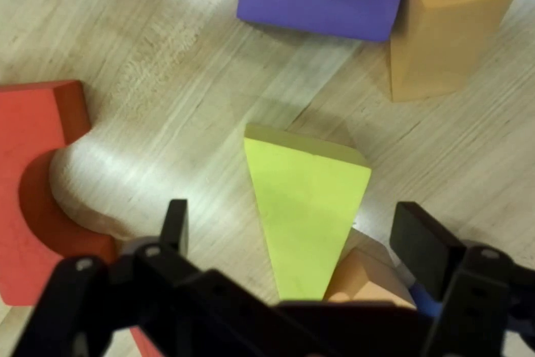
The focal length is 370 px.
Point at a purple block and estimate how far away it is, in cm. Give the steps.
Pixel: (350, 14)
Edges: (237, 15), (395, 15)
Apparent size = 395 - 237 = 158 px
Actual size: about 7.5 cm
Distance = focal length * actual size / apparent size = 370 * 7.5 / 158 = 17.6 cm
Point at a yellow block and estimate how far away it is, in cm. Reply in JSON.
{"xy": [309, 172], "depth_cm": 21.0}
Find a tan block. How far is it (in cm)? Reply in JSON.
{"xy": [445, 29], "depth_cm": 17.6}
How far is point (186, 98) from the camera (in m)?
0.244
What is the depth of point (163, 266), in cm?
10.5
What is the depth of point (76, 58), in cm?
24.1
